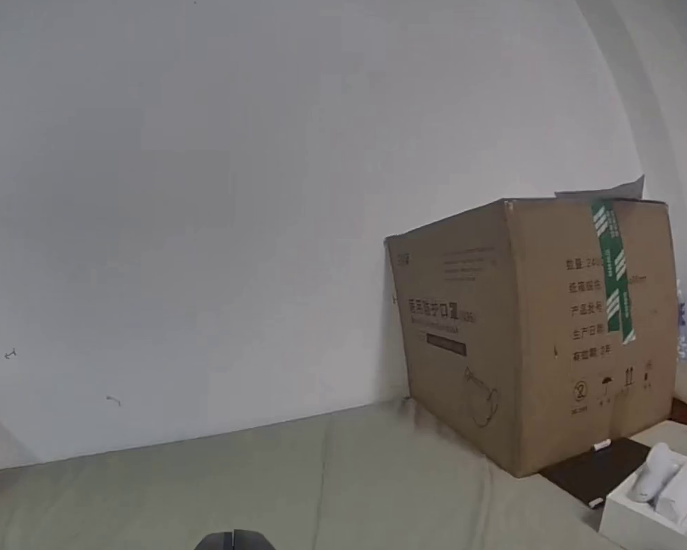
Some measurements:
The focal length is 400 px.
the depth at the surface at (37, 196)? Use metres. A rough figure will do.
approx. 1.00 m
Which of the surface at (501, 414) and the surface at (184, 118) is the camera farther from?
the surface at (184, 118)
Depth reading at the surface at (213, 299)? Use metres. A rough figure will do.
approx. 1.11 m
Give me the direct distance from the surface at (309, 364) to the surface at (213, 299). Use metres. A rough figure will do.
approx. 0.35 m
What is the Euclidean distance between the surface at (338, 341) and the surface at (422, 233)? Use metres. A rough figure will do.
approx. 0.42 m
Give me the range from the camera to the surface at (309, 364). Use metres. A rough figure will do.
approx. 1.17 m
